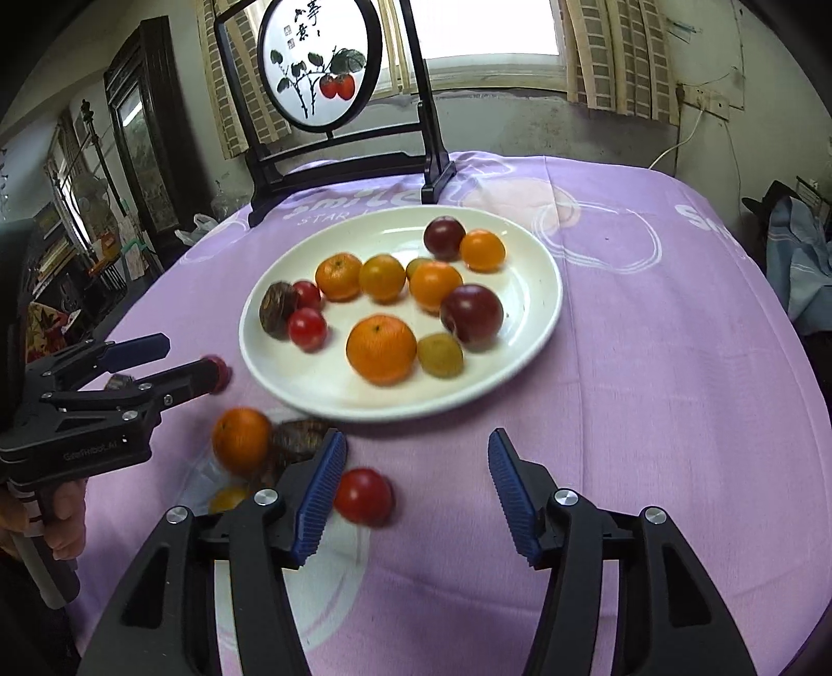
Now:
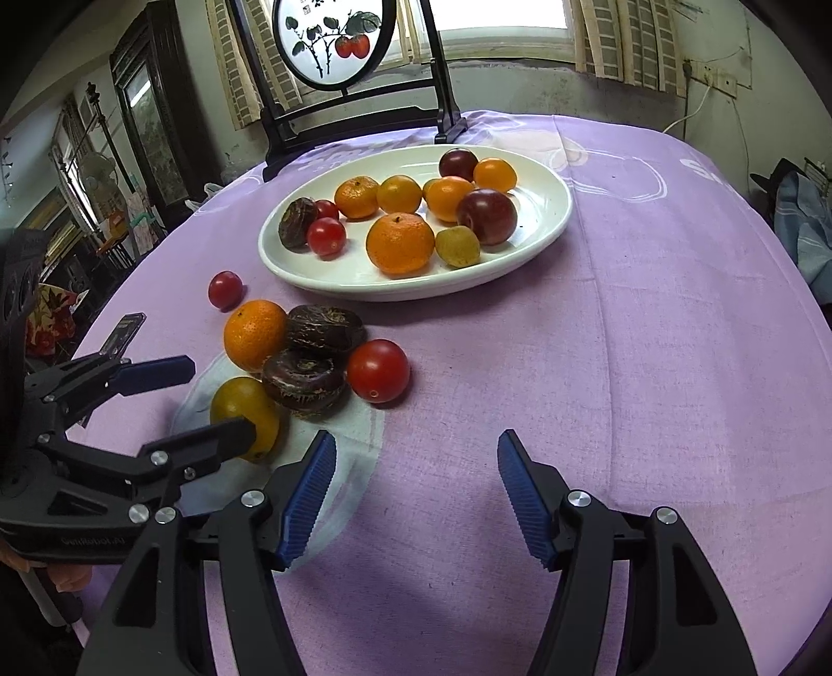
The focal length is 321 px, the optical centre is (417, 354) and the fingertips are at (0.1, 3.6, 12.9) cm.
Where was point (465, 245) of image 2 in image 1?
[447, 357]
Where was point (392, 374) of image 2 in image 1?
[374, 504]
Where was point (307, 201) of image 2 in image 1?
[286, 287]
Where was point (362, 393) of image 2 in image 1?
[346, 515]
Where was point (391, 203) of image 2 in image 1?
[373, 287]
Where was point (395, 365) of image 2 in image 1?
[376, 497]
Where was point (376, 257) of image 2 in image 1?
[357, 367]
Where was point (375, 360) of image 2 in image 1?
[357, 490]
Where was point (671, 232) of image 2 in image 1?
[664, 313]
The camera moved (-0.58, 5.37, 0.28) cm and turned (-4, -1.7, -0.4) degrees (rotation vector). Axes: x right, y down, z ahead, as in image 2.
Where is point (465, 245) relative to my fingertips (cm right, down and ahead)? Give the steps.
Same point in image 1: (447, 357)
Lens distortion: small
With the camera's turn undone = (447, 357) rotated by (4, 1.7, 0.4) degrees = (457, 335)
Shift in y = 335 - 245 = 90 px
Pixels from centre = 335 - 354 = -19 px
Depth = (focal length * move down - pixels from centre * move ahead) / shift = (321 * 5.37 - (-19) * 0.28) / 90 = (1723.77 - (-5.32)) / 90 = 1729.09 / 90 = 19.2 cm
Right of the camera ~ 3.0 cm
Down from the camera ~ -6.8 cm
From the fingertips = (right, down, depth) - fingertips = (3.0, -6.8, 19.2) - (0.1, 3.6, 12.9) = (2.9, -10.4, 6.3) cm
Between the fingers? no
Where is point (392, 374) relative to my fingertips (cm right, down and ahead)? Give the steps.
Same point in image 1: (374, 504)
Lens distortion: too large to triangulate
Depth ~ 14.3 cm
Right of the camera = (x - centre x) * depth / focal length = (392 - 417) * 14.3 / 321 = -1.1 cm
Down from the camera = (y - centre y) * depth / focal length = (374 - 354) * 14.3 / 321 = 0.9 cm
From the fingertips = (right, down, depth) - fingertips = (-1.1, 0.9, 14.3) - (0.1, 3.6, 12.9) = (-1.2, -2.7, 1.4) cm
Between the fingers? no
